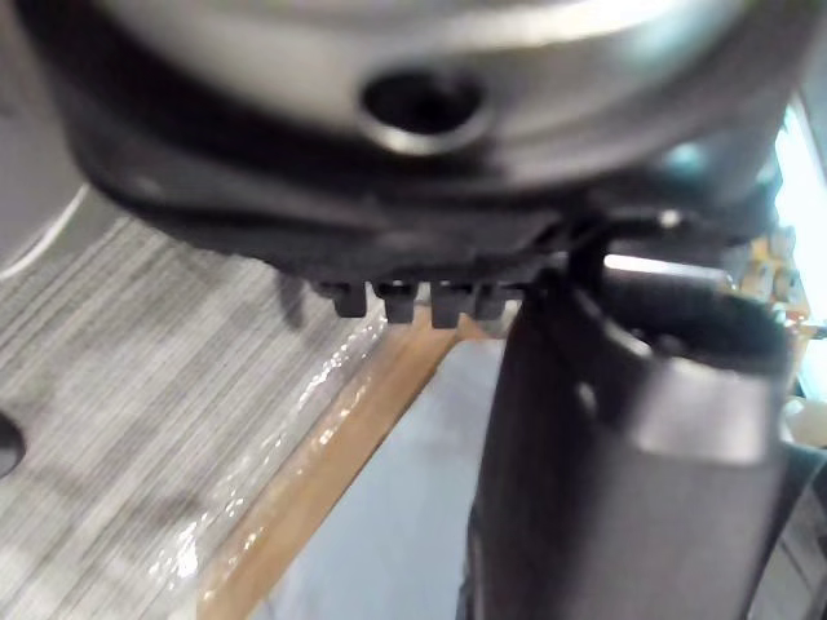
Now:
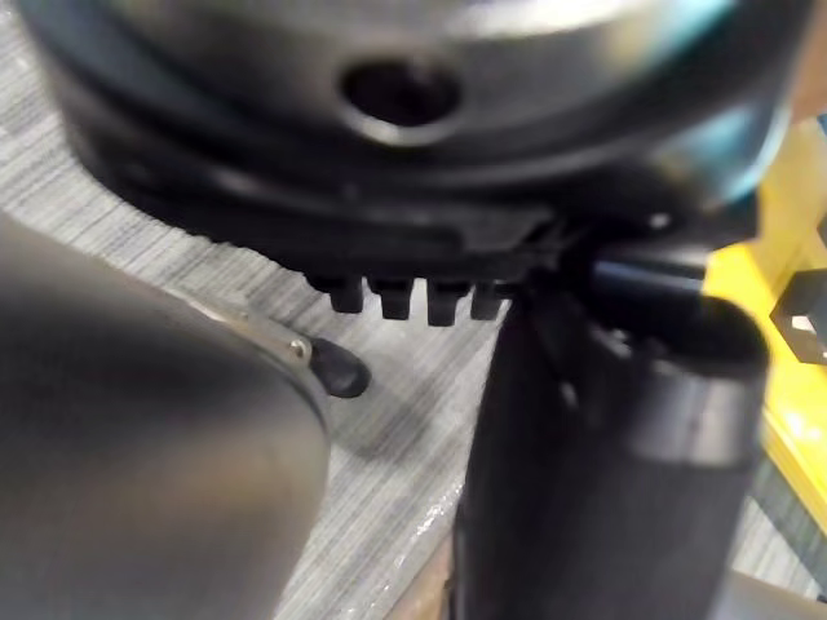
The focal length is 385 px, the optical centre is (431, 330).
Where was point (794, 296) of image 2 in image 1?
hidden
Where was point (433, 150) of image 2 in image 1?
moved
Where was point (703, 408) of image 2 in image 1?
moved
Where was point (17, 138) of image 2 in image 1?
out of view
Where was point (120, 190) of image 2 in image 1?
on the gripper
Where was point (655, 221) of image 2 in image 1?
moved
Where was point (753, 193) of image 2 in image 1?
on the gripper
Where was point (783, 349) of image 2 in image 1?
hidden
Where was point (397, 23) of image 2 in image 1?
moved
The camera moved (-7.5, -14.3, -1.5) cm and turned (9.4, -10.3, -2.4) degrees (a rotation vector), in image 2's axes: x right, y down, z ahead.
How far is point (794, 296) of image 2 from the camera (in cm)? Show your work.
In image 1: hidden, so can't triangulate
Depth ≈ 61.5 cm
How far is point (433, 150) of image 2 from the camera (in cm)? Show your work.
In image 1: it moved, so can't triangulate
Depth ≈ 4.5 cm
